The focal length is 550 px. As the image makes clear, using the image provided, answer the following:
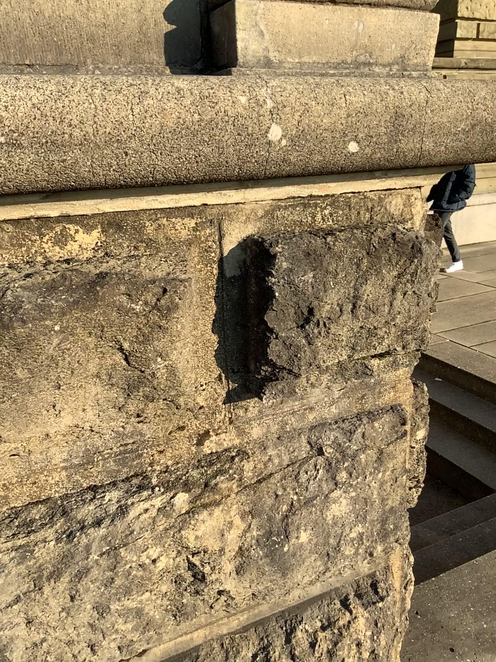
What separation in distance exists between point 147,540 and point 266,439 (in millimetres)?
302

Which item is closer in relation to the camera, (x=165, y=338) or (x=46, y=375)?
(x=46, y=375)

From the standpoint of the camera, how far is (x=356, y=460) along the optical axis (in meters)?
1.20

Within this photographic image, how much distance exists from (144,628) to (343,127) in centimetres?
97

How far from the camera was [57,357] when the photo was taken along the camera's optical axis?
2.56ft

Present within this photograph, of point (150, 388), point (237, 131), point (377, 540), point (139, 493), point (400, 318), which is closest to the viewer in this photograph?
point (237, 131)

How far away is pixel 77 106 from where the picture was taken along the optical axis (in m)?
0.69

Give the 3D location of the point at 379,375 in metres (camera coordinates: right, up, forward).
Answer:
(0.29, -0.11, 1.19)

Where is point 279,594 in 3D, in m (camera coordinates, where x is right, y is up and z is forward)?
(0.07, -0.58, 1.18)

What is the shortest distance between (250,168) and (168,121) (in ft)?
0.49

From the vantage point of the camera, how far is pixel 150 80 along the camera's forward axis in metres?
0.76

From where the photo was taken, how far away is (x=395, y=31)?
1.00m

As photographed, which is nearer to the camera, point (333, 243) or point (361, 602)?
point (333, 243)

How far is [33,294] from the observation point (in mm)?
729

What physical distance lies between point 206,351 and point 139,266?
0.24 m

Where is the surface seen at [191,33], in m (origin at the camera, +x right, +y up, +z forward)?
(-0.10, 0.51, 0.97)

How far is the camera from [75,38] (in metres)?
0.89

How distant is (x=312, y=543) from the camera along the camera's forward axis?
46.0 inches

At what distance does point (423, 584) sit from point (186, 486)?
1.61m

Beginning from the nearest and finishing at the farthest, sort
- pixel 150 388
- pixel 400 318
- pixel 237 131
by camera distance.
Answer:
1. pixel 237 131
2. pixel 150 388
3. pixel 400 318

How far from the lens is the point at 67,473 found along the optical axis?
982 mm

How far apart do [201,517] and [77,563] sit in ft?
0.75
